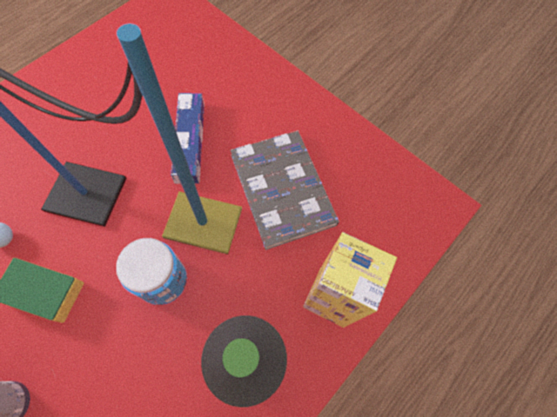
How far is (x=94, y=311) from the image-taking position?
2.067 ft

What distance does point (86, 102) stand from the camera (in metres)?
0.783

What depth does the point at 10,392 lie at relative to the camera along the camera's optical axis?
54.1cm

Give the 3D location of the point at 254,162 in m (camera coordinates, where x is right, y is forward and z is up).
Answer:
(-0.045, 0.725, 0.085)

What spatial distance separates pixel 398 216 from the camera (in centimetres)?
71.7

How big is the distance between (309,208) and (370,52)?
141.0 cm

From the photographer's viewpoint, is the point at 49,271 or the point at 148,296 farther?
the point at 49,271

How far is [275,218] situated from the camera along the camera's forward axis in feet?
2.244

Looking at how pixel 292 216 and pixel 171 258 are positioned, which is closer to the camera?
pixel 171 258

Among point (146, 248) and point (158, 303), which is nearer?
point (146, 248)

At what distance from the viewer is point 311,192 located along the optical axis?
0.706 m

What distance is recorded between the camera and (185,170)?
0.495 m

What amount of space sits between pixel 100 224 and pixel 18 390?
26.9cm

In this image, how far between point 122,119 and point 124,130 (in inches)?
14.73

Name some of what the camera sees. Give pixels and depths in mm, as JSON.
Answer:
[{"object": "bottle", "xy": [244, 361], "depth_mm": 322}, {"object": "book", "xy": [283, 189], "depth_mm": 706}, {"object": "box", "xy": [190, 131], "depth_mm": 726}]

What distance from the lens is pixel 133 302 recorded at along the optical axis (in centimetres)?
63.8

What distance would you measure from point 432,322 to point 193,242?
3.426ft

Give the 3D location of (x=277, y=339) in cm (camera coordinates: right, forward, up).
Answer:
(-0.1, 39.5, -13.3)
